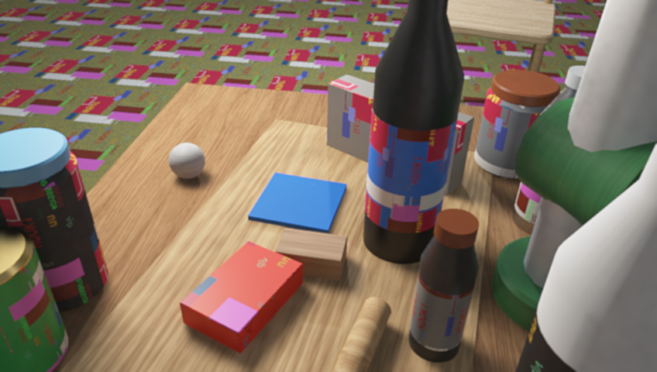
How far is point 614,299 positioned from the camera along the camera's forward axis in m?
0.234

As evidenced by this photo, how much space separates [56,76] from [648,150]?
8.570 feet

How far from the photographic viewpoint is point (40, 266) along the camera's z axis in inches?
15.78

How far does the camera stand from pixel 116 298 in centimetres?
49.2

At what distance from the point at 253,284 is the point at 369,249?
134 mm

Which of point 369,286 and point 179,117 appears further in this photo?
point 179,117

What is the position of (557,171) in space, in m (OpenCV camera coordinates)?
(0.173, -0.011, 0.407)

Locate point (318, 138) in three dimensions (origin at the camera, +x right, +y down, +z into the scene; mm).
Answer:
(-13, -66, 742)

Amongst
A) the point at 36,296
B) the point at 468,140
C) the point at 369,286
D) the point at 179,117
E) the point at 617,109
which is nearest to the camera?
the point at 617,109

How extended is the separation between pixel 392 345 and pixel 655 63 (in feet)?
0.932

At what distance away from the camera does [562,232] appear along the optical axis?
430mm

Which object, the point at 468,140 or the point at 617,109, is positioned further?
the point at 468,140

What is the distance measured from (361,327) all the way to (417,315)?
47mm

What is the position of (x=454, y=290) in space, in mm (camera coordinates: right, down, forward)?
(92, 76, 393)

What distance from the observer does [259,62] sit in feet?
8.755

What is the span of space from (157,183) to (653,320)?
54.4cm

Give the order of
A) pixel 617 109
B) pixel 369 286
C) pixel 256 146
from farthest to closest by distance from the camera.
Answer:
pixel 256 146 > pixel 369 286 > pixel 617 109

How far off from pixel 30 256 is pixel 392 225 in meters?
0.301

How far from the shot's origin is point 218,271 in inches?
19.06

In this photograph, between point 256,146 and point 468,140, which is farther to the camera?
point 256,146

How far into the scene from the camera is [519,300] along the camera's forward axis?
461 millimetres

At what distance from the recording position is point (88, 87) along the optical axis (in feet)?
7.832

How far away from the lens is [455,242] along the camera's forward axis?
1.234 feet
